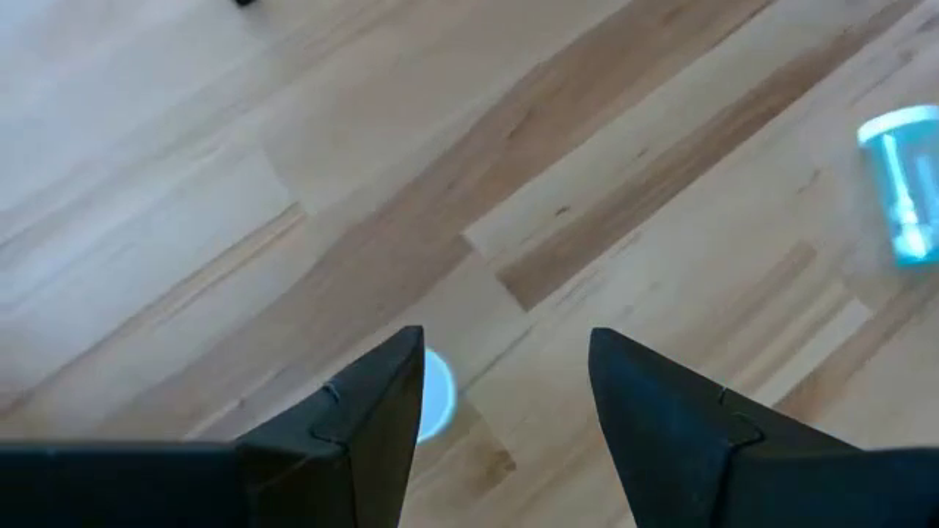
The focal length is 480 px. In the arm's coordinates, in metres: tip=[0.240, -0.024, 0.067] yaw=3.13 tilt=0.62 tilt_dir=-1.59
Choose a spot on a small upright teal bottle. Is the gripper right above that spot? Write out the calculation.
Small upright teal bottle: pixel (437, 395)
Where the gripper would land: (499, 370)
Error right in the picture ≈ -0.024 m
Error up in the picture ≈ -0.009 m
Picture right, in the arm's axes = (cos(yaw), sin(yaw)) = (cos(3.13), sin(3.13)) = (-1.000, 0.012)
Picture up, in the arm's axes = (-sin(yaw), cos(yaw)) = (-0.012, -1.000)
Move = error right * picture right + error up * picture up = -0.024 * (-1.000, 0.012) + (-0.009) * (-0.012, -1.000) = (0.024, 0.009) m
Target = tip + move = (0.240, -0.024) + (0.024, 0.009) = (0.264, -0.015) m
Distance to move = sqrt(0.024^2 + 0.009^2) = 0.026 m
Lined up (within 0.02 m)? 0.026 >= 0.02, so no
